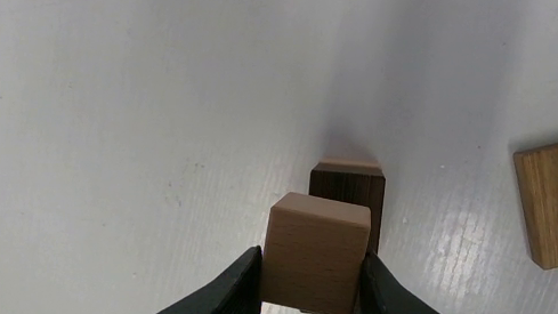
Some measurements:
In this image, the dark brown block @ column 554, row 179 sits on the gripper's right.
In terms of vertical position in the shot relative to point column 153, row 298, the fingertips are further up.
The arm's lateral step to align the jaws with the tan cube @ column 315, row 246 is 0.2 centimetres to the right.
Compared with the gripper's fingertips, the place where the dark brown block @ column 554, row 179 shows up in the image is higher.
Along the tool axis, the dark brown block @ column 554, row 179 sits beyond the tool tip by 6.5 centimetres.
